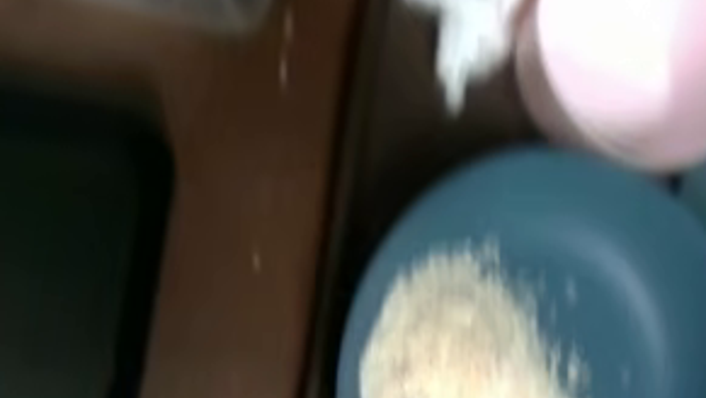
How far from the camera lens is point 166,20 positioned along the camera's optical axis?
35.7cm

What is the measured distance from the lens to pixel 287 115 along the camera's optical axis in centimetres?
36.2

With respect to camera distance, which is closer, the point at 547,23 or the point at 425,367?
the point at 425,367

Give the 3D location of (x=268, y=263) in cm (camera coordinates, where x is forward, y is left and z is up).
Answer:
(34.5, 3.4, -2.7)

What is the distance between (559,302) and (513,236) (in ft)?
0.134

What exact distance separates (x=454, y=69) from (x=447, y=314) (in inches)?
4.59

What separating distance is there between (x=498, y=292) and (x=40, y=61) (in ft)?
0.713

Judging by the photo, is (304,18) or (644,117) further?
(644,117)

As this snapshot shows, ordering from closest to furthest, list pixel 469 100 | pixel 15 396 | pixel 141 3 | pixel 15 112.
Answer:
1. pixel 15 396
2. pixel 15 112
3. pixel 141 3
4. pixel 469 100

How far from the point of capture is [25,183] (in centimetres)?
32.6

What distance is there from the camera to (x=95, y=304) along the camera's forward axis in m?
0.323

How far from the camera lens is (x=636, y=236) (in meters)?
0.362

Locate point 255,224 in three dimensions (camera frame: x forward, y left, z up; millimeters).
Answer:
(348, 40, -11)

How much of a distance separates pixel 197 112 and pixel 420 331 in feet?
0.442

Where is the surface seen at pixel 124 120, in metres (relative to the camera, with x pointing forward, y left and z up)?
(0.342, 0.092, 0.033)

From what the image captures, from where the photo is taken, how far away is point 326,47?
0.374 meters

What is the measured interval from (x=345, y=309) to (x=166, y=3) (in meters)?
0.154

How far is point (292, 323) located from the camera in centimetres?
34.1

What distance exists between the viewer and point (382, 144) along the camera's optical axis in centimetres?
36.9

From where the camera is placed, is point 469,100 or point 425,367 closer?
point 425,367

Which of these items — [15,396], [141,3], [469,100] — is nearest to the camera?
[15,396]

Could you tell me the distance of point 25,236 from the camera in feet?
1.055
